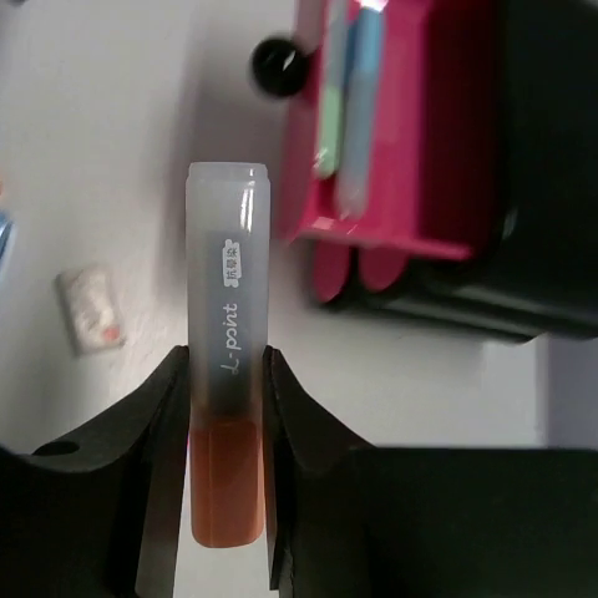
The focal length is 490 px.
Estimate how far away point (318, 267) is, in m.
0.379
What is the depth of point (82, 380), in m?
0.320
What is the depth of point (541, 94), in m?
0.247
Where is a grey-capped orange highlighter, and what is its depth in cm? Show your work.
Pixel: (228, 237)
Endpoints: (227, 162), (227, 547)
Span in pixels = 547 - 162 = 385 px
Physical span ≈ 11.1 cm
Distance = focal length × physical span / span in pixels = 490 × 11.1 / 385 = 14.1 cm
